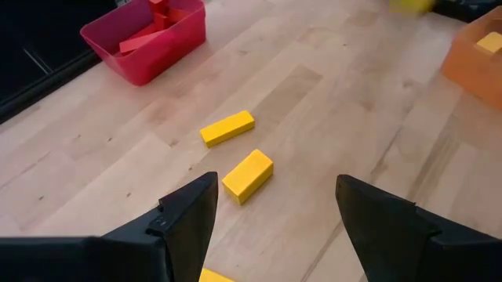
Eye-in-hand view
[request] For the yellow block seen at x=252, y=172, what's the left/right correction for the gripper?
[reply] 0.5 inches to the left
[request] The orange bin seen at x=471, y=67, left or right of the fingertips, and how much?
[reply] 12.0 inches to the right
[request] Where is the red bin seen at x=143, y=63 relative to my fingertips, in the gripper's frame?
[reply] 7.3 inches to the left, 1.5 inches up, 12.9 inches forward
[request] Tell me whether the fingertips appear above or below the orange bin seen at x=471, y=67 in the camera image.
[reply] Below
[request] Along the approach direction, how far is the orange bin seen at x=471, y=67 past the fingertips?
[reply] 11.2 inches
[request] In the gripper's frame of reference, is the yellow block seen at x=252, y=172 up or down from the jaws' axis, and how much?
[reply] 3.1 inches down
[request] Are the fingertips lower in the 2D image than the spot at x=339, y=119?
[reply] Yes
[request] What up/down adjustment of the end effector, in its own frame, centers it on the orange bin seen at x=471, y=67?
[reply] 1.4 inches up
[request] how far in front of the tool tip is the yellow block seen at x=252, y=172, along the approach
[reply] 6.9 inches
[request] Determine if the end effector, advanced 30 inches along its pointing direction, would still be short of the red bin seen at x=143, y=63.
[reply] No
